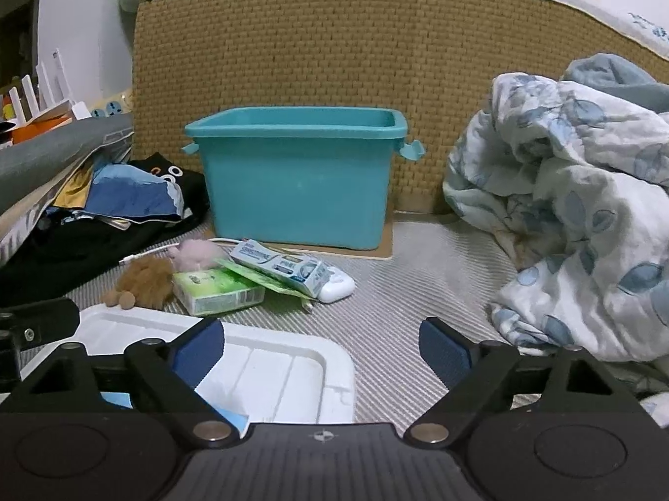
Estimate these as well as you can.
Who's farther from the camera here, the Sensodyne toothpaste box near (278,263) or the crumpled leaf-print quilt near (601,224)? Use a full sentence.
Out of the Sensodyne toothpaste box near (278,263) and the crumpled leaf-print quilt near (601,224), the one further from the camera is the Sensodyne toothpaste box.
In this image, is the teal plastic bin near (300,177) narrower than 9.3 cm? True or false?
false
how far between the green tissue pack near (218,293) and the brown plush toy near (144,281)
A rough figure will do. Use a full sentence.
The green tissue pack near (218,293) and the brown plush toy near (144,281) sit about 8 cm from each other.
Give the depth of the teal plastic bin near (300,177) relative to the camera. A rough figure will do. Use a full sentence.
Looking through the camera, the teal plastic bin near (300,177) is about 41 cm away.
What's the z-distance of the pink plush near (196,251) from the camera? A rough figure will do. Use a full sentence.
The estimated depth of the pink plush near (196,251) from the camera is 37 cm.
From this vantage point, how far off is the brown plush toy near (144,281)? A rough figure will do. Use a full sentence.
From the viewpoint of this photo, the brown plush toy near (144,281) is 32 cm away.
